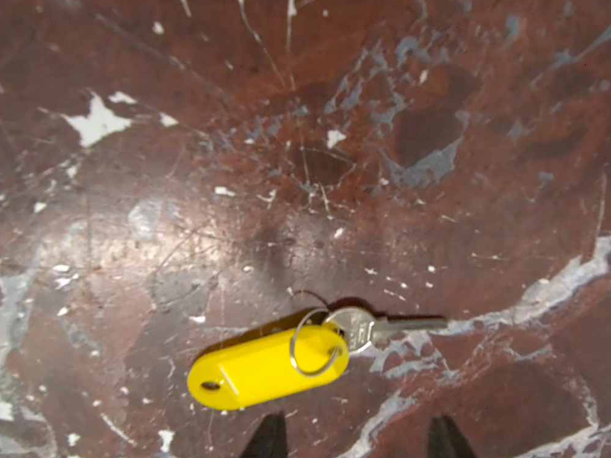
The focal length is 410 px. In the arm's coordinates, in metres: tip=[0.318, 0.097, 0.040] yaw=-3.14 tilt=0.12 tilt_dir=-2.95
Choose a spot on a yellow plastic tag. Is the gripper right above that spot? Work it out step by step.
Yellow plastic tag: at (246, 374)
Where the gripper would land: (335, 339)
Error right in the image ≈ -0.026 m
Error up in the image ≈ -0.009 m
Image right, in the arm's axes = (cos(yaw), sin(yaw)) = (cos(-3.14), sin(-3.14)) = (-1.000, -0.002)
Image up, in the arm's axes = (-sin(yaw), cos(yaw)) = (0.002, -1.000)
Move = error right × image right + error up × image up = -0.026 × (-1.000, -0.002) + (-0.009) × (0.002, -1.000) = (0.026, 0.009) m
Target = tip + move = (0.318, 0.097) + (0.026, 0.009) = (0.344, 0.106) m
Length of the move = √(0.026² + 0.009²) = 0.028 m
Lined up (within 0.02 m)? 0.028 ≥ 0.02, so no
